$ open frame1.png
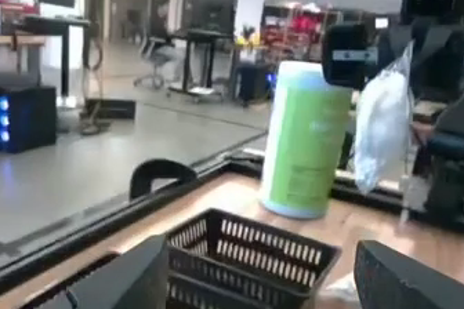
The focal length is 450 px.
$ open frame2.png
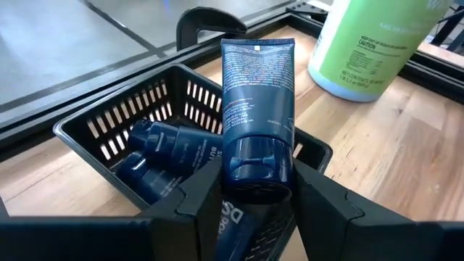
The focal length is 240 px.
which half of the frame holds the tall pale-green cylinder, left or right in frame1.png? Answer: right
